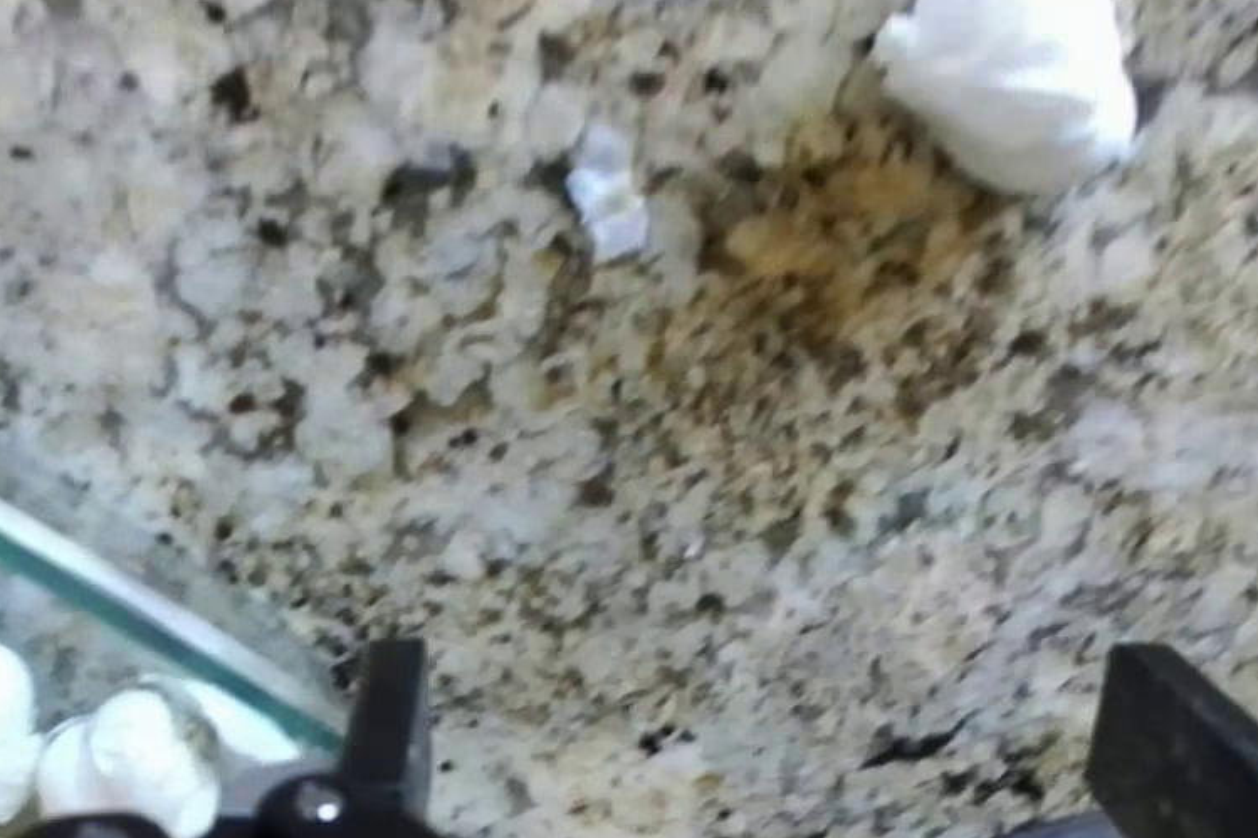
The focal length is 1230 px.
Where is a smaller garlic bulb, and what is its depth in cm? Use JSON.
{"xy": [131, 754], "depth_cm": 28.6}
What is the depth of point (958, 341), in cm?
30.1
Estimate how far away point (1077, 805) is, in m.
0.378
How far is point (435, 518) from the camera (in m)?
0.307
